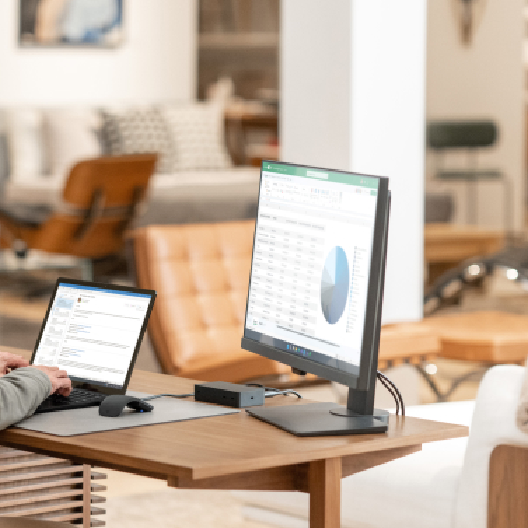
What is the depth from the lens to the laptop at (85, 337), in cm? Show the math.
Edges: (107, 284), (67, 409)
Physical size across the view ≈ 25.5 cm
Size in pixels = √((107 - 67)² + (409 - 284)²) = 131 px
Focal length ≈ 2390 px
Distance from the camera = focal length · physical size / size in pixels = 2390 · 25.5 / 131 = 465.2 cm
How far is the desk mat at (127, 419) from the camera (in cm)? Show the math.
Edges: (15, 424), (238, 410)
Physical size across the view ≈ 39.5 cm
Size in pixels = √((238 - 15)² + (424 - 410)²) = 223 px
Distance from the camera = focal length · physical size / size in pixels = 2390 · 39.5 / 223 = 423.3 cm
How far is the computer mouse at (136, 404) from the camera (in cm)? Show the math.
Edges: (99, 406), (152, 406)
Physical size across the view ≈ 9.6 cm
Size in pixels = 152 - 99 = 53 px
Distance from the camera = focal length · physical size / size in pixels = 2390 · 9.6 / 53 = 432.9 cm
